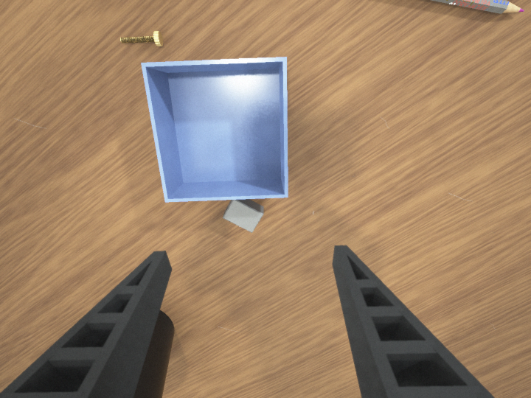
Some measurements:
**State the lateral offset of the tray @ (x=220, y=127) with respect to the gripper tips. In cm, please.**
About 3.1 centimetres to the left, I think.

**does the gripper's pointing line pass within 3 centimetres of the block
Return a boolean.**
False

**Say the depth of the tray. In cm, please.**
Maybe 22.0 centimetres.

